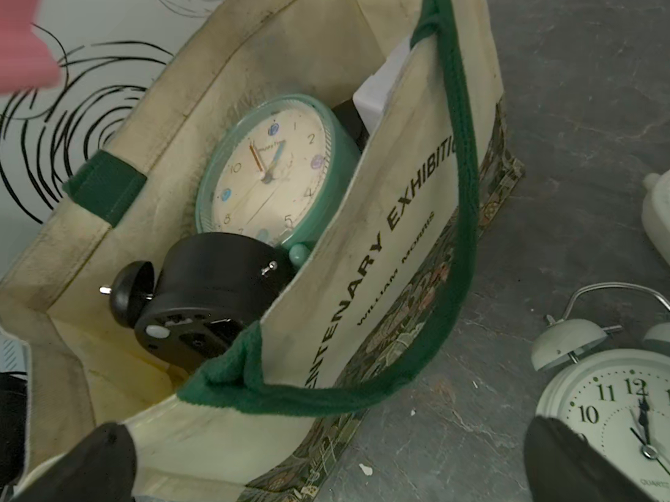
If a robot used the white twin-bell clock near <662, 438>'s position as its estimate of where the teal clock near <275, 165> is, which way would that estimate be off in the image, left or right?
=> Right
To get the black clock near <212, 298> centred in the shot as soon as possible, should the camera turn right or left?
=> Left
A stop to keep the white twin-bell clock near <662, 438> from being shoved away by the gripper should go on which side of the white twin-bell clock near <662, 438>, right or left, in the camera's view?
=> Right
